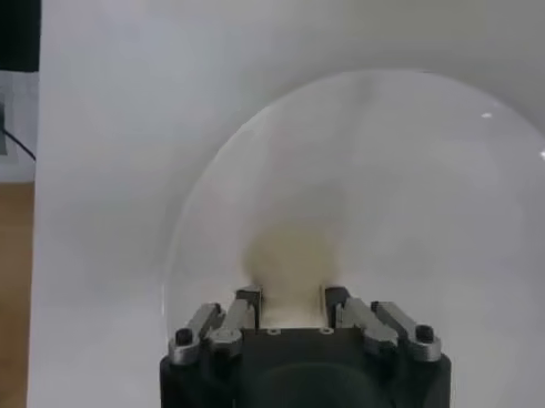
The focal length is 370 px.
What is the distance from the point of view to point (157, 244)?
0.257 meters

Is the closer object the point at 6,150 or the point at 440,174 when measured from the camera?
the point at 440,174

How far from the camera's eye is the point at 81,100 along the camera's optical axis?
25.5 cm

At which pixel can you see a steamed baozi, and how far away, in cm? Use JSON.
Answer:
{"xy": [289, 261], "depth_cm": 25.8}

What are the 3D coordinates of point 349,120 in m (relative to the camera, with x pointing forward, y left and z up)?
(0.255, -0.053, 0.058)

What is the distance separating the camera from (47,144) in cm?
25.3

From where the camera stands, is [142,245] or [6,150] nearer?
[142,245]

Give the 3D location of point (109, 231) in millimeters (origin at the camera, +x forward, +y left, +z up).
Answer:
(255, 114, -19)

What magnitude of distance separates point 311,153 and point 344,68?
70mm

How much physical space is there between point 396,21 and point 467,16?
56mm

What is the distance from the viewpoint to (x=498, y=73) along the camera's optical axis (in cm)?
27.8

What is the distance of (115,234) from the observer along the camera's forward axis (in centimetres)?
25.5

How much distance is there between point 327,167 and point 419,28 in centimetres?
12.8

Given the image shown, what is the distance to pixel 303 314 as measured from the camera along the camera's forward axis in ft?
0.844

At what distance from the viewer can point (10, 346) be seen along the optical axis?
37.95 inches

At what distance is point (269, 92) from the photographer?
265 millimetres

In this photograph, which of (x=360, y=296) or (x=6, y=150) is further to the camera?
(x=6, y=150)

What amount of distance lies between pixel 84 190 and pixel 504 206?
304mm
